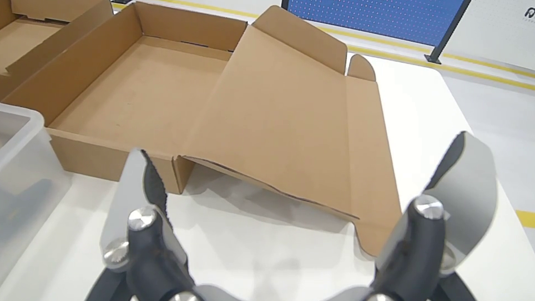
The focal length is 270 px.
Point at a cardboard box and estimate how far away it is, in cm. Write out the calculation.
Position in the image: (273, 115)
Edges: (57, 56), (388, 148)
Size in pixels = √((388 - 57)² + (148 - 56)²) = 344 px
Actual size ≈ 48.2 cm
Distance from the camera = focal length · actual size / size in pixels = 270 · 48.2 / 344 = 37.8 cm
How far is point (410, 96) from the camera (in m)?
0.513
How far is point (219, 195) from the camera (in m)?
0.308
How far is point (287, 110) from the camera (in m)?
0.370
